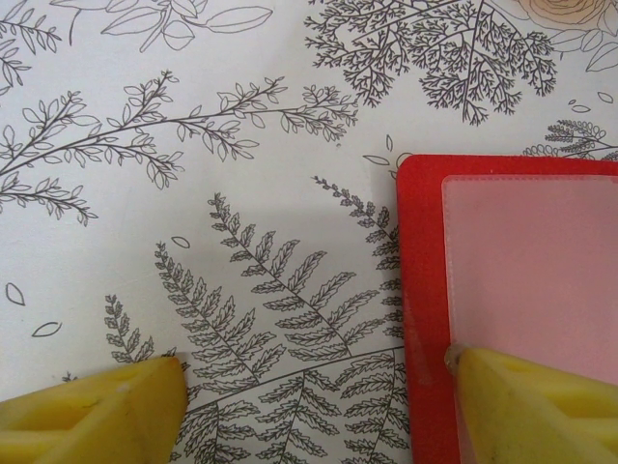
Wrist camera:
The point at [533, 198] appears at a camera distance of 4.1 inches.
Straight-line distance, the point at [533, 198] to the point at [379, 254]: 1.8 inches.
From the viewpoint of this photo, the point at [182, 183] is 4.1 inches away.
In this image, the depth of the point at [379, 254] is roughly 4.1 inches.
The vector from the point at [371, 207] to the point at [111, 244] has a length of 2.8 inches.
In the real scene, the point at [182, 183] and the point at [319, 236] are separated by 1.6 inches, point to point.
